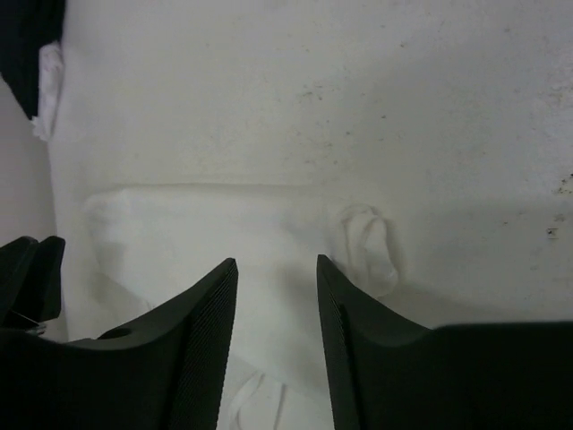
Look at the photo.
Input: Estimate, in the real 3D scene, the distance from the surface at (533,69) to the surface at (456,133). Measure in inches.
Output: Approx. 1.1 in.
Input: For this image, determine the depth of the surface at (456,133). Measure in inches.
Output: Approx. 5.0 in.
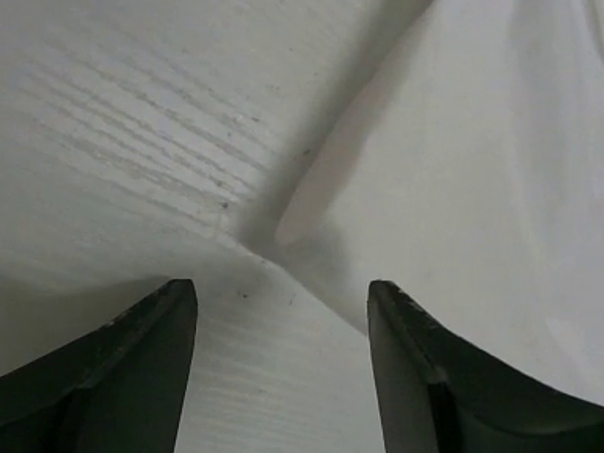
Input: Estimate, in the real 3D scene, the distance from the surface at (267,165) to the surface at (312,226). Measure in inches.
Output: Approx. 0.9 in.
Input: For this image, determine the depth of the surface at (267,165). Measure in inches.
Output: Approx. 6.4 in.
